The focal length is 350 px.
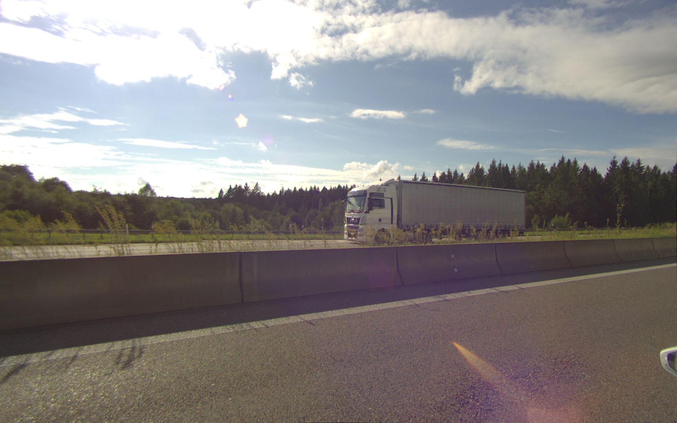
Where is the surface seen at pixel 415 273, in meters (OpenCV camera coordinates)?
(1.71, 1.30, 7.96)

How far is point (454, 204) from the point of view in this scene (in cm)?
2525

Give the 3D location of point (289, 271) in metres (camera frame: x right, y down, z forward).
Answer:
(-0.96, 1.02, 6.48)

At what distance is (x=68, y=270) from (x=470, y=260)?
8372 mm

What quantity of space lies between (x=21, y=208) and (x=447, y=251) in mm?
78318

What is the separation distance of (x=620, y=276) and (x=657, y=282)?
834 millimetres

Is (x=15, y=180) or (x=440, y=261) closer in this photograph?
(x=440, y=261)

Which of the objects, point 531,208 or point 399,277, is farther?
point 531,208

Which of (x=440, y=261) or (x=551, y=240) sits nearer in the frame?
(x=440, y=261)

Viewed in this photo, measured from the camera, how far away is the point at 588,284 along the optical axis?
7707 millimetres

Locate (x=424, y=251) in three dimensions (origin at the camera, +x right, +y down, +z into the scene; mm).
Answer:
(1998, 876, 8365)

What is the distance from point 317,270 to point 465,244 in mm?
4397

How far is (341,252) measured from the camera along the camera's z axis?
7.14 metres

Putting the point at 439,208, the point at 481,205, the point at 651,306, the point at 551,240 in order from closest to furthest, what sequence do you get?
the point at 651,306 → the point at 551,240 → the point at 439,208 → the point at 481,205

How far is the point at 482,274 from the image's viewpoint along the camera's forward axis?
8.86 m

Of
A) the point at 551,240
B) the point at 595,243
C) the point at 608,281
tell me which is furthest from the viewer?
the point at 595,243

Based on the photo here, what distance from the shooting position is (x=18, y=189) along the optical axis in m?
69.2

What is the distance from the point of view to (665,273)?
9.49 metres

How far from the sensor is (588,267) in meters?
10.5

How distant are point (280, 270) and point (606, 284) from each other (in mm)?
7025

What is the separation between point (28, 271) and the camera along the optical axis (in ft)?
15.3

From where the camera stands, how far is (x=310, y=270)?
6.77m

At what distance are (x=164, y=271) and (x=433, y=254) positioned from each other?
5.84 m
